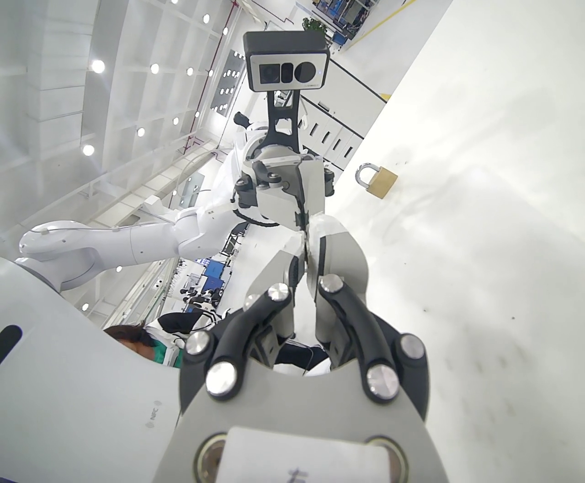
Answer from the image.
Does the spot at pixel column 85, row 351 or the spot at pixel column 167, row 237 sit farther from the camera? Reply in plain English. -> The farther one is the spot at pixel column 167, row 237.
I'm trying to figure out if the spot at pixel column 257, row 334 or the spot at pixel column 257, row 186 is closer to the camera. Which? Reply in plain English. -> The nearer one is the spot at pixel column 257, row 334.
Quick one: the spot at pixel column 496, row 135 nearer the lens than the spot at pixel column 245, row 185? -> No.
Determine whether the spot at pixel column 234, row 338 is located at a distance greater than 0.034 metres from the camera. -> Yes.
